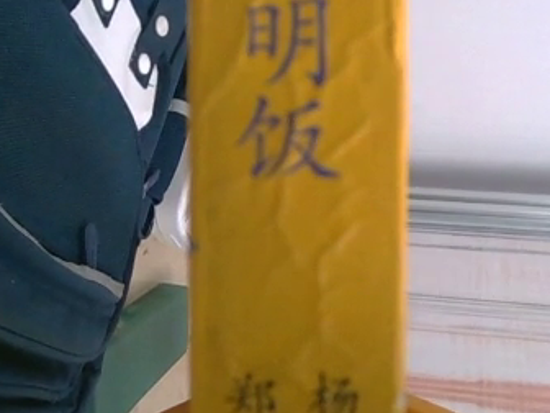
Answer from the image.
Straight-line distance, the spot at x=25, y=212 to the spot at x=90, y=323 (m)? 0.082
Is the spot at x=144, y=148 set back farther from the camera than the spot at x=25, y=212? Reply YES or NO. YES
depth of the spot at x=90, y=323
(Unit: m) 0.347
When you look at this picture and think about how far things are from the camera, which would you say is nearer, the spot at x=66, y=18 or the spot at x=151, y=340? spot at x=66, y=18
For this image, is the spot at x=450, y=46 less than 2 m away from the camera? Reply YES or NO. YES
